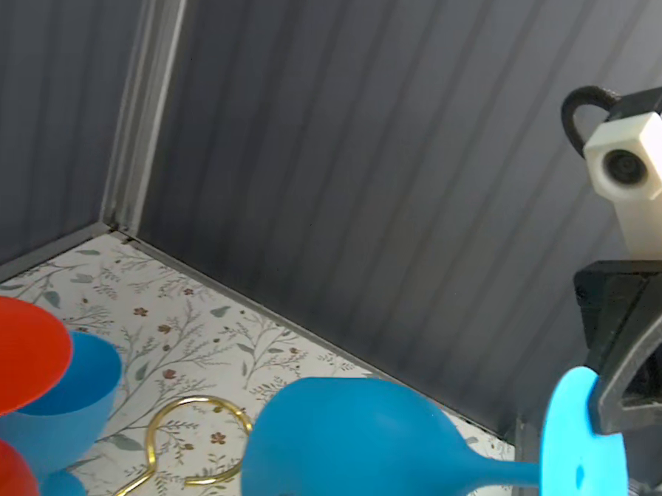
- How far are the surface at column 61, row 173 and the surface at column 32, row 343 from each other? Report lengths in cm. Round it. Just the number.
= 57
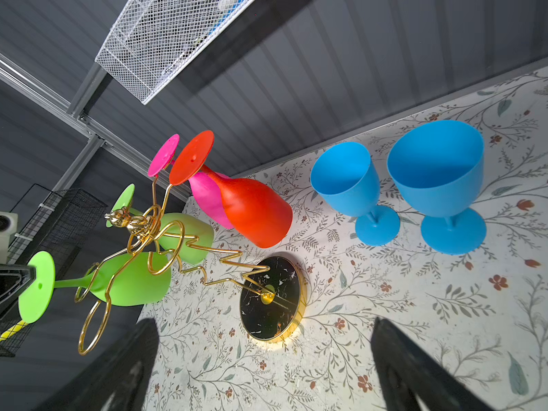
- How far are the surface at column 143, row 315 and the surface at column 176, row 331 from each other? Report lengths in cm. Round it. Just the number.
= 22
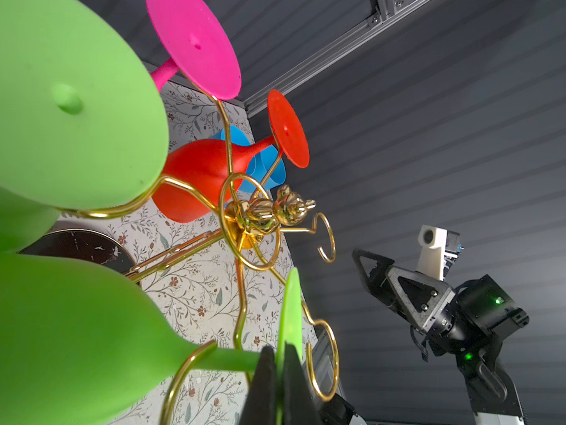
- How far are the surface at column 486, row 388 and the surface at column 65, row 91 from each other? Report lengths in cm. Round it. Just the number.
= 53
